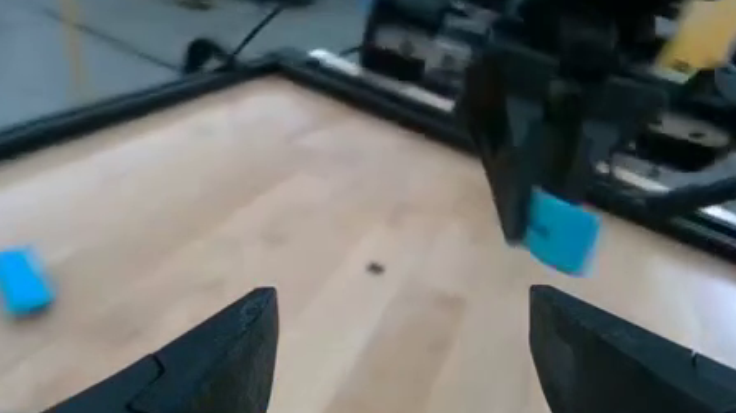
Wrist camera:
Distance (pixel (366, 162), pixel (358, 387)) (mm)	295
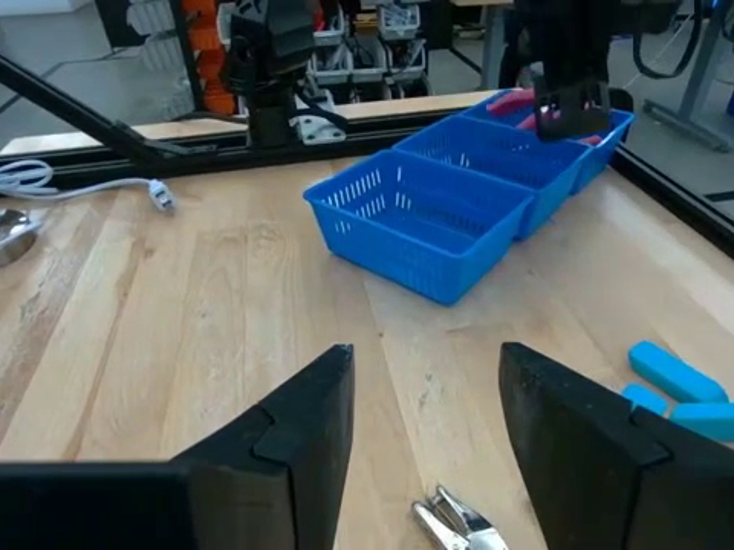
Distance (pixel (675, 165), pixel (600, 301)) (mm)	2504
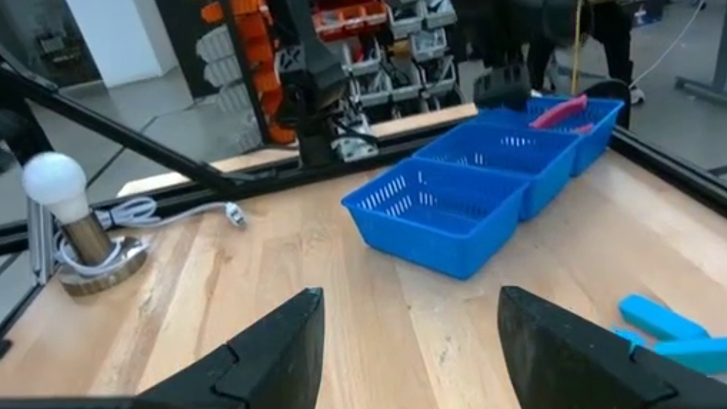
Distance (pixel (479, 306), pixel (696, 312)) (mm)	155
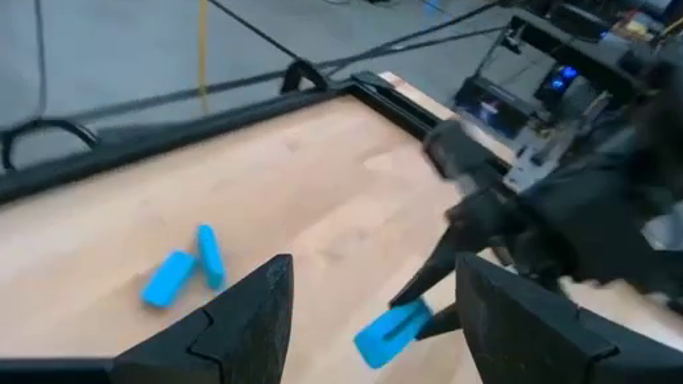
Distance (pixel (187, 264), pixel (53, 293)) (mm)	92
